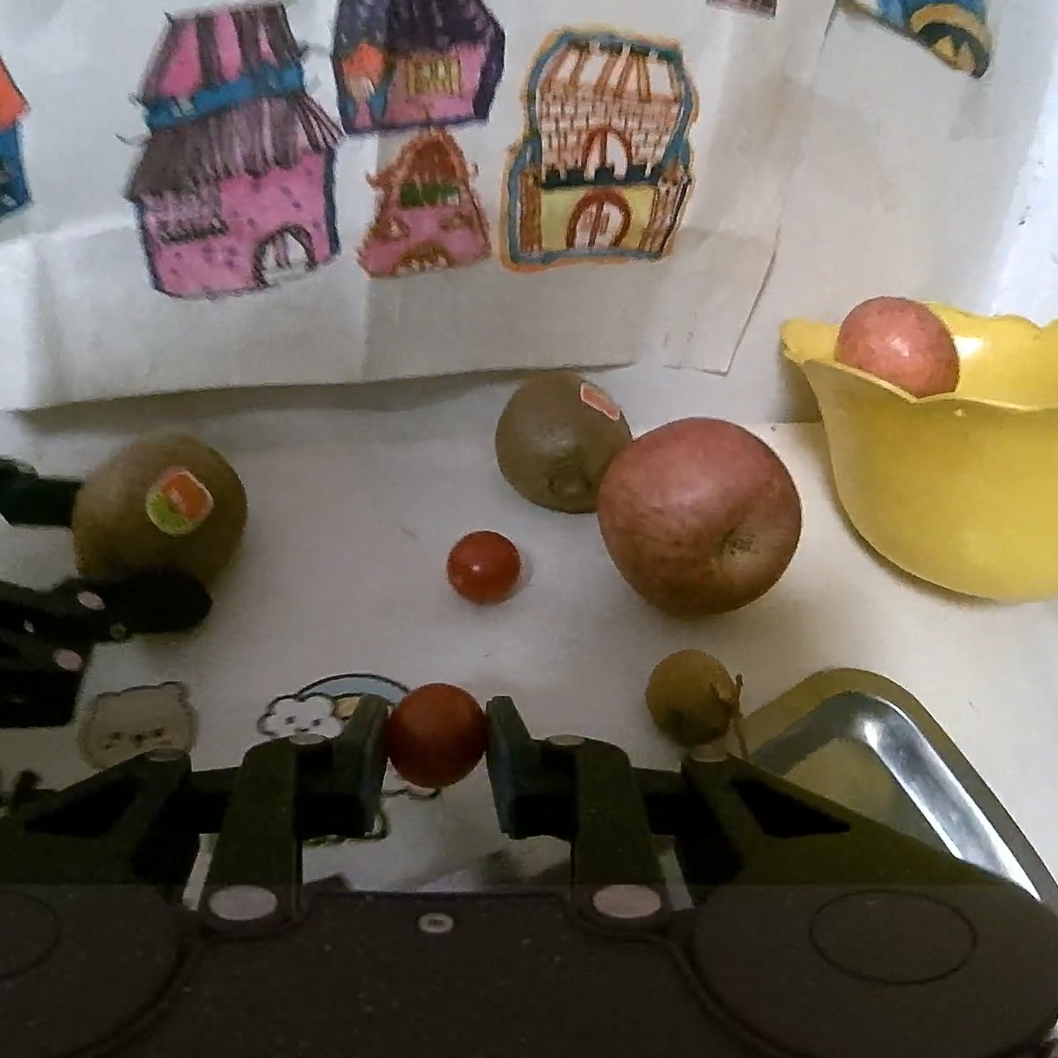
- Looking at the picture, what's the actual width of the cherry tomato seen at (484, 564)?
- 2.5 centimetres.
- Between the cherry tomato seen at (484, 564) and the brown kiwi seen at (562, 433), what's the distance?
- 6.2 centimetres.
